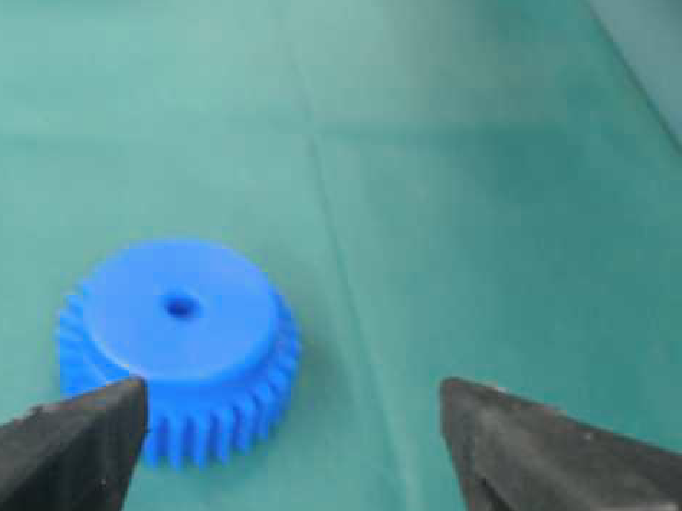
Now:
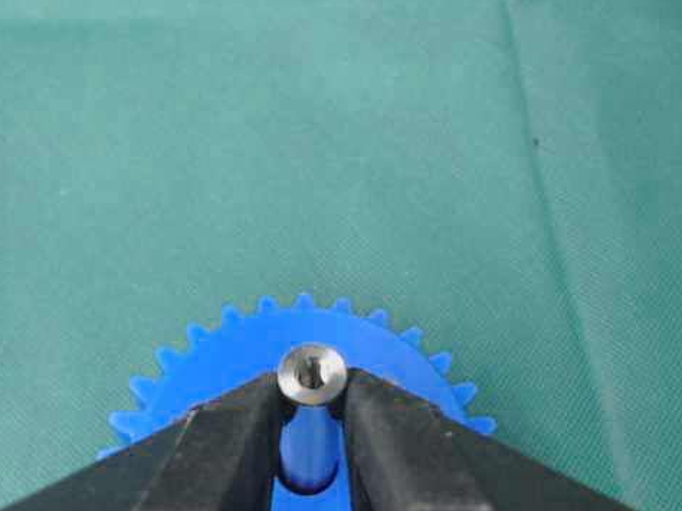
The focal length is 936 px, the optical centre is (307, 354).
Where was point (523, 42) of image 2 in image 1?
[328, 190]
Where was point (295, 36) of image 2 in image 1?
[193, 185]
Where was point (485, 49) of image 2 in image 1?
[306, 193]
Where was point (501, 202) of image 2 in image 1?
[314, 264]
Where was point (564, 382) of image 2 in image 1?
[350, 349]
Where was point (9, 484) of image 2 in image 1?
[4, 394]
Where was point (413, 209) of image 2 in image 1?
[261, 266]
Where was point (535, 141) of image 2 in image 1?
[335, 237]
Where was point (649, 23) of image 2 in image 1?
[402, 184]
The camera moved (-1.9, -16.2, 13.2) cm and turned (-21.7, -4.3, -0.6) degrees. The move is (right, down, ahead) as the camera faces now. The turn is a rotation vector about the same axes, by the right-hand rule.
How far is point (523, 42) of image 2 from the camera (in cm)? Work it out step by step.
Same point in image 1: (328, 190)
Lens distortion: small
Without the rotation = (328, 190) rotated by (21.7, 4.3, 0.6) degrees = (412, -224)
Disparity in y = -224 - 42 = -266 px
Pixels from centre = -224 - 354 = -578 px
Depth = (focal length * move down - pixels from centre * move ahead) / disparity = (936 * (-16.2) - (-578) * 13.2) / (-266) = (-15163.2 - (-7629.6)) / (-266) = -7533.6 / (-266) = 28.3 cm
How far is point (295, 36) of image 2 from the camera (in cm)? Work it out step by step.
Same point in image 1: (193, 185)
Lens distortion: small
Without the rotation = (193, 185) rotated by (21.7, 4.3, 0.6) degrees = (256, -228)
Disparity in y = -228 - 36 = -264 px
Pixels from centre = -228 - 354 = -582 px
Depth = (focal length * move down - pixels from centre * move ahead) / disparity = (936 * (-16.2) - (-582) * 13.2) / (-264) = (-15163.2 - (-7682.4)) / (-264) = -7480.8 / (-264) = 28.3 cm
